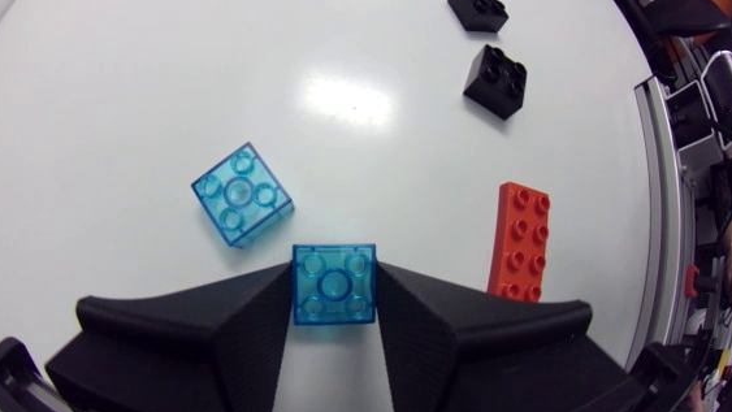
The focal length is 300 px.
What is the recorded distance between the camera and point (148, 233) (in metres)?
0.114

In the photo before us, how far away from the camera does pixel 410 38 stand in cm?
15.7

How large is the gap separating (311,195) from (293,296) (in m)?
0.049

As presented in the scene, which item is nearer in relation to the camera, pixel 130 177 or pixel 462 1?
pixel 130 177

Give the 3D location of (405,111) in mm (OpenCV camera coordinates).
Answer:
(21, -49, 147)

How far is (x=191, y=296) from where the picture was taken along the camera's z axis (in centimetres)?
5.7

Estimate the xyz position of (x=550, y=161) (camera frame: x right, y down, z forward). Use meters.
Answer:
(0.120, -0.026, 0.162)

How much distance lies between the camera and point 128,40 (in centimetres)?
12.5

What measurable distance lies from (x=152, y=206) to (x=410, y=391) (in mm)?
134

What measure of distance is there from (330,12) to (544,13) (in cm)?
20.7

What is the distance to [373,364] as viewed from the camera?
0.124 metres

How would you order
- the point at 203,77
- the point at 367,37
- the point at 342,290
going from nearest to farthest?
1. the point at 342,290
2. the point at 203,77
3. the point at 367,37

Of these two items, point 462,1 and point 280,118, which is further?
point 462,1

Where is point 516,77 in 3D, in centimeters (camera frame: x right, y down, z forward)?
(9.0, -7.2, 14.4)

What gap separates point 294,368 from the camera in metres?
0.117

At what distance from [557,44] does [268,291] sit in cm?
27.9

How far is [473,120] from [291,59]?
0.106 metres

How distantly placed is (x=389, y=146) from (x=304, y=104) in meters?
0.047

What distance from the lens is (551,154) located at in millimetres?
163

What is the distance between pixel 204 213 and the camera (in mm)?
121

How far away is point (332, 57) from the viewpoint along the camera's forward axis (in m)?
0.146

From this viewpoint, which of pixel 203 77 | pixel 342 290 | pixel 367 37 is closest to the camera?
pixel 342 290
